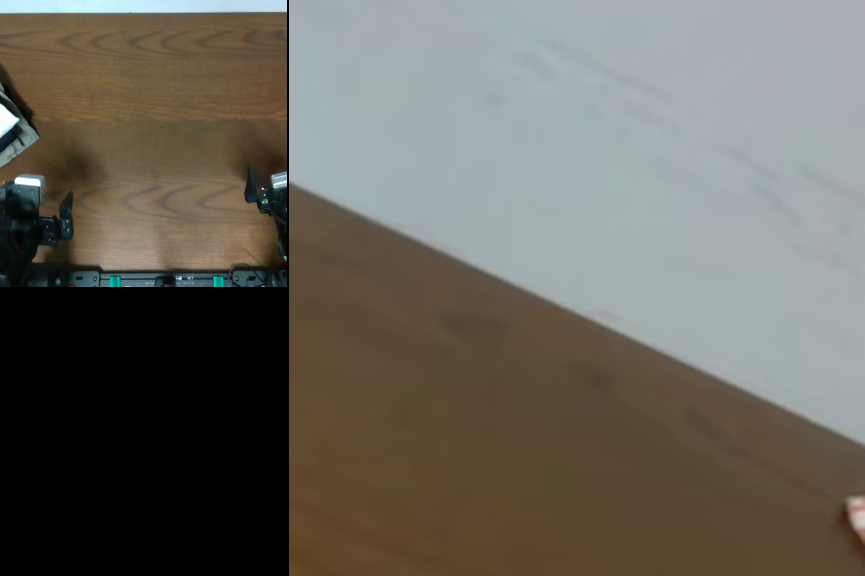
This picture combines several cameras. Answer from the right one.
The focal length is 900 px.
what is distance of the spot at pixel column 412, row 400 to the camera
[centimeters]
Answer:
44.9cm.
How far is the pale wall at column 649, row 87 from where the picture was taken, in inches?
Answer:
22.9in, roughly.
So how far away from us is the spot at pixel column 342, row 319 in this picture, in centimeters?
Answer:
About 48.1cm from the camera.
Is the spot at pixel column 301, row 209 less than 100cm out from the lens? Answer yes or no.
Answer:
yes
